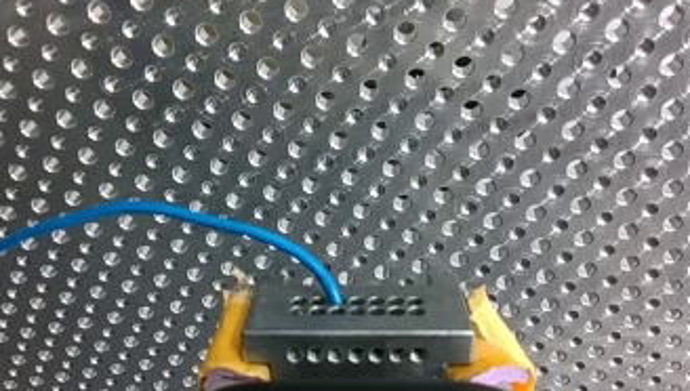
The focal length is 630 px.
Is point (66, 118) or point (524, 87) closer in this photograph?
point (524, 87)

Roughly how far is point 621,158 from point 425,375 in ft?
0.686

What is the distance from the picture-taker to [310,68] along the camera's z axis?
273mm

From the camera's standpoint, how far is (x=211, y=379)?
113 mm

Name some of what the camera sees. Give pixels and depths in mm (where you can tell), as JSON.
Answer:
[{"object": "grey connector", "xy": [360, 328], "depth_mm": 112}, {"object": "thin blue cable", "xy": [108, 211]}]

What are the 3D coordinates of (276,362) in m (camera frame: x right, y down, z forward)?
(-0.012, 0.030, 0.114)

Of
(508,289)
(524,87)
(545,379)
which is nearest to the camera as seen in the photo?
(524,87)

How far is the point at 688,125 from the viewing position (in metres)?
0.272

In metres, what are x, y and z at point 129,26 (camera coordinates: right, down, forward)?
(-0.091, -0.071, 0.272)

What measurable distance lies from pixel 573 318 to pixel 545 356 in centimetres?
3.1

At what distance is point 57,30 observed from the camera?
275mm

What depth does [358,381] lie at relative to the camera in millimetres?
84

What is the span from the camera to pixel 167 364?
38.5 centimetres

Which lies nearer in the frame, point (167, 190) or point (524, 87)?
point (524, 87)

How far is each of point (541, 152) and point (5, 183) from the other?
0.857 ft

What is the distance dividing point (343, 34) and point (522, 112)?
0.084 metres

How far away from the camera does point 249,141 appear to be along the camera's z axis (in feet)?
0.966

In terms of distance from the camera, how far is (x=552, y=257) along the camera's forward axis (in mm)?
316
